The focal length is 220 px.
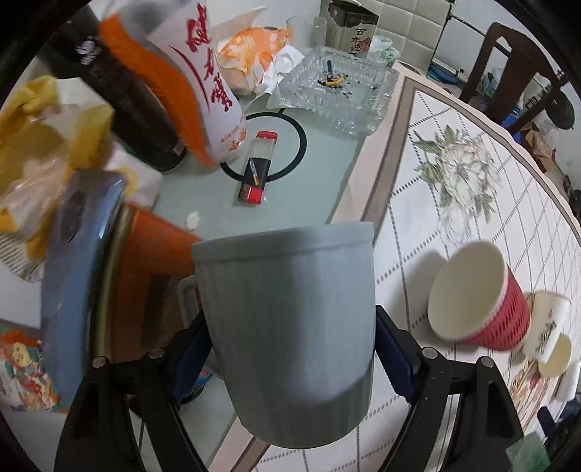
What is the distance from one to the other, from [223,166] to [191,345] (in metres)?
0.19

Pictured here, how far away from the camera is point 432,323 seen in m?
0.16

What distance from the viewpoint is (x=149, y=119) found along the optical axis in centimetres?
13.6

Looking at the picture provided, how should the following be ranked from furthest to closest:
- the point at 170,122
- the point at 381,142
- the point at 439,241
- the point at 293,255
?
the point at 381,142 > the point at 439,241 > the point at 170,122 > the point at 293,255

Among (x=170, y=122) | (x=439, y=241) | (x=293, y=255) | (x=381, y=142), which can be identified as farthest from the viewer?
(x=381, y=142)

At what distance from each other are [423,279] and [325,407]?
0.554ft

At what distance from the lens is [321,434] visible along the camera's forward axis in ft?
0.24

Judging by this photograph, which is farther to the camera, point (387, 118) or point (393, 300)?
point (387, 118)

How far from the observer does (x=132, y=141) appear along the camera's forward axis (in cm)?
14.6

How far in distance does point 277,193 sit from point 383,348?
0.17 metres

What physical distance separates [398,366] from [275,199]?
18.0 centimetres

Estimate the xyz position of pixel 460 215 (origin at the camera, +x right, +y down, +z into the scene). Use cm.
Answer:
(19.3, -3.5, 20.1)

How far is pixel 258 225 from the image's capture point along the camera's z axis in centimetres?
21.0

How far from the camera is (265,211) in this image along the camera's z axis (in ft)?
0.70

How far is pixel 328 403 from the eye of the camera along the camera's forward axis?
73 mm

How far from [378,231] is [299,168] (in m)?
0.10

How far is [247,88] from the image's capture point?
212 millimetres

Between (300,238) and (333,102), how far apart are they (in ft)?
0.73

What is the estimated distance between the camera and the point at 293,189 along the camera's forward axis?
215 mm

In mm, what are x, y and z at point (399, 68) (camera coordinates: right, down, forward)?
(171, -283, 240)

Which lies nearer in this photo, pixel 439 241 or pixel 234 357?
pixel 234 357

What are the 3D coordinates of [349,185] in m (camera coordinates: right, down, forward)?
(0.056, -0.059, 0.209)

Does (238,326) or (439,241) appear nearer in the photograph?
(238,326)
